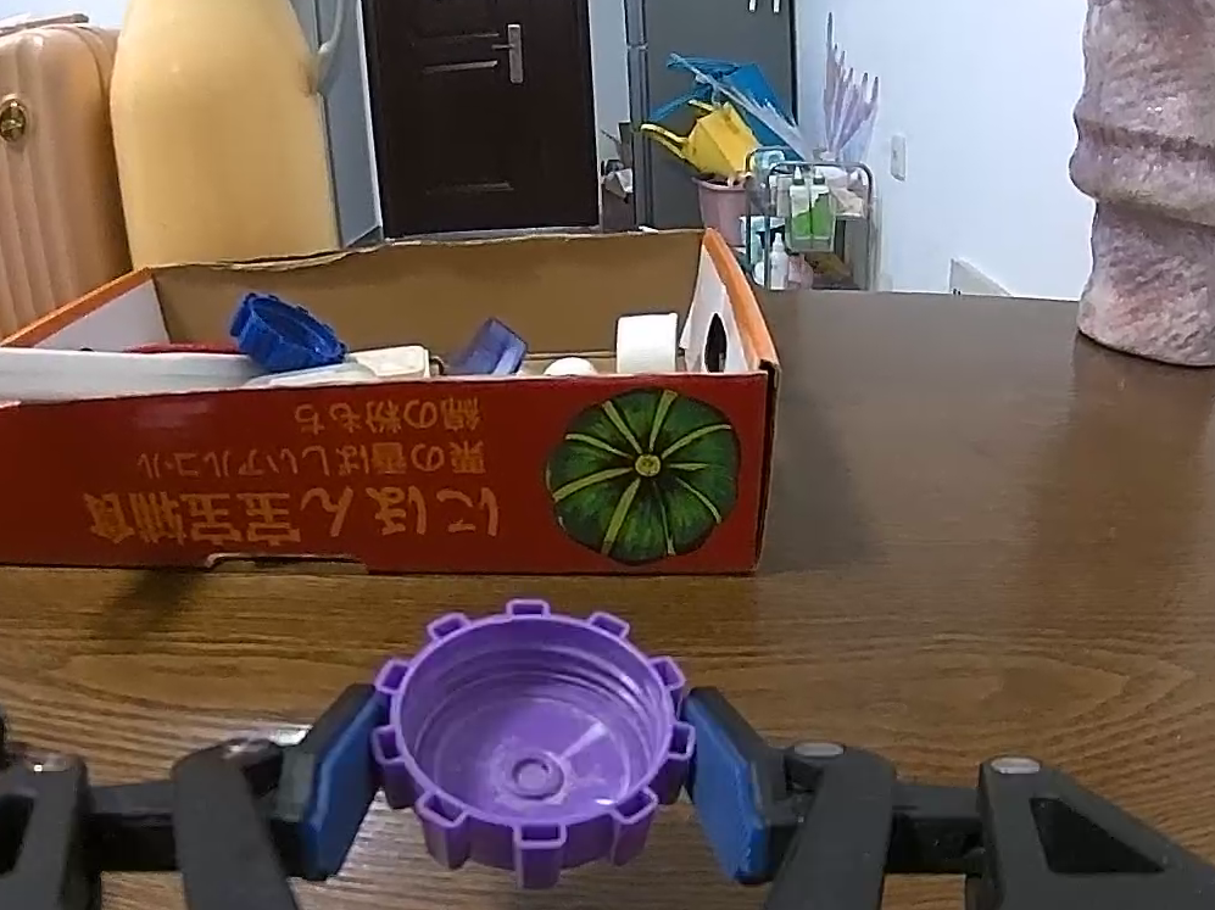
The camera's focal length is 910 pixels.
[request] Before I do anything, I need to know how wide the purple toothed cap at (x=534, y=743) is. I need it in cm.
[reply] ~5 cm
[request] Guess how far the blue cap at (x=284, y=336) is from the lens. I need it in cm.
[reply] ~38 cm
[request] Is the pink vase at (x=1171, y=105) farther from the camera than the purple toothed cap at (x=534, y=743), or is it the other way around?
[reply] the pink vase
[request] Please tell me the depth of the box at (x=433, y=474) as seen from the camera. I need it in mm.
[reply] ~282 mm
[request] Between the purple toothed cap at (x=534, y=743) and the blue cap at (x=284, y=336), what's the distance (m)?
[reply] ~0.28 m
